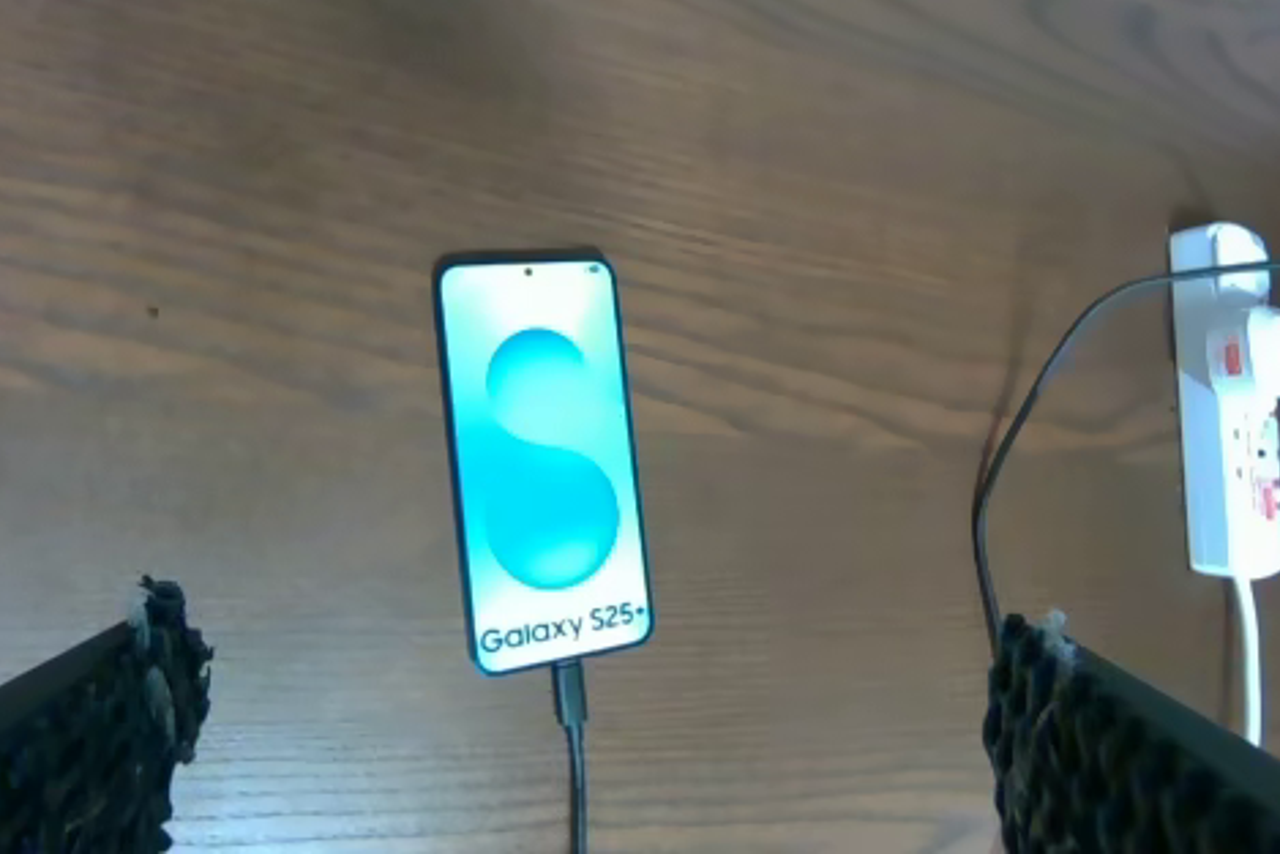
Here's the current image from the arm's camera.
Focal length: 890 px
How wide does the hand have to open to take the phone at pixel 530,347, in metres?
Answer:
About 0.073 m.
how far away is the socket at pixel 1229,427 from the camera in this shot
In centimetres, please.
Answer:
About 49.9 cm.
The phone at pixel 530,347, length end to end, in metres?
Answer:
About 0.159 m.
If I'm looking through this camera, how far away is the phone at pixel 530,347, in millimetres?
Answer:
About 347 mm.
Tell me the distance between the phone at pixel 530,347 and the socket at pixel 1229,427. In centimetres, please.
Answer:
About 41.5 cm.
